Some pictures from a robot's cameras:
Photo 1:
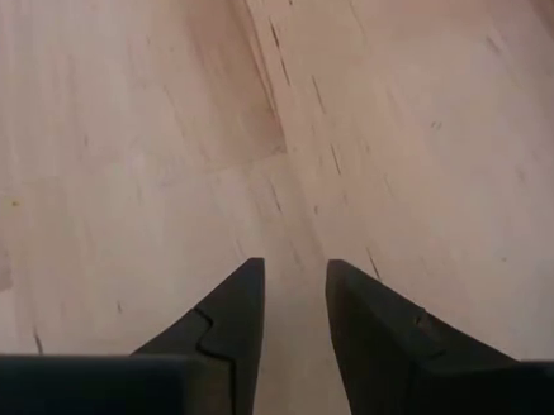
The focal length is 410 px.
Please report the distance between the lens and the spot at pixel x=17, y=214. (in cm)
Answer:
12.6
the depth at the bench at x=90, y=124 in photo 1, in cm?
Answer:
13.7
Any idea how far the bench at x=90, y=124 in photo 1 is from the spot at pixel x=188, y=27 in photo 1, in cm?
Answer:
5.1
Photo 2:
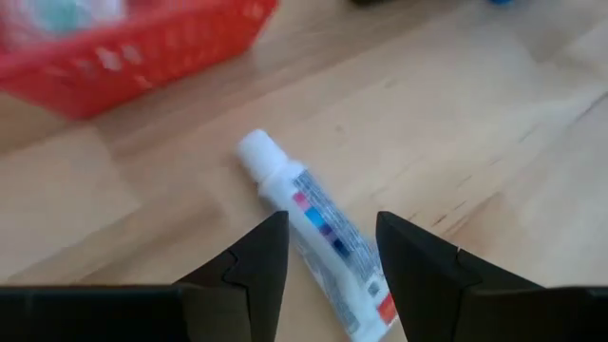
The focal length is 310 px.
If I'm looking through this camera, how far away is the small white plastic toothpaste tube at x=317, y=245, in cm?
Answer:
12.3
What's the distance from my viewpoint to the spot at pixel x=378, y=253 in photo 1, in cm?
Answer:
12.9
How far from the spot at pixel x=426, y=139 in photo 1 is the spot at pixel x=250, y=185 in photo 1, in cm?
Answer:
6.2
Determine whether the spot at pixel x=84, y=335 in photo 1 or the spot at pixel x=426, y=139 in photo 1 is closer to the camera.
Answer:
spot at pixel x=84, y=335 in photo 1
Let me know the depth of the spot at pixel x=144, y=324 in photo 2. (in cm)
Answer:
3.6
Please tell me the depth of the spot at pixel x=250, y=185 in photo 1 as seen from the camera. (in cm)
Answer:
13.3
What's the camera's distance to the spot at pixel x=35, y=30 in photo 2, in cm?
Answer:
11.4
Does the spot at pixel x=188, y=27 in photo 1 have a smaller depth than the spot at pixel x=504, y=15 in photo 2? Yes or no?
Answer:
Yes
